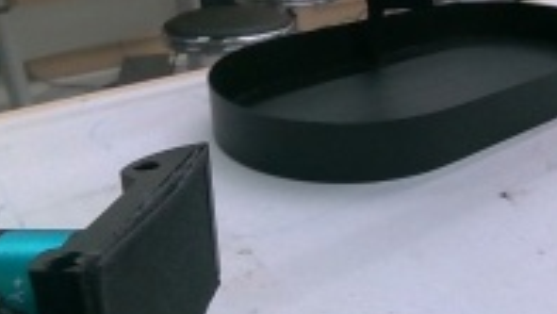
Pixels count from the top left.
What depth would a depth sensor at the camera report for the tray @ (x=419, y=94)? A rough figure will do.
~38 centimeters
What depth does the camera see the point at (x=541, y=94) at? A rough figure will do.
~31 centimeters
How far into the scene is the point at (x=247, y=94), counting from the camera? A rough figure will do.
~38 centimeters
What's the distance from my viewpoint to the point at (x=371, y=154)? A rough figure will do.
~28 centimeters
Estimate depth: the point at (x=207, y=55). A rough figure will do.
~145 centimeters
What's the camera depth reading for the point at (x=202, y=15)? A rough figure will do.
~159 centimeters
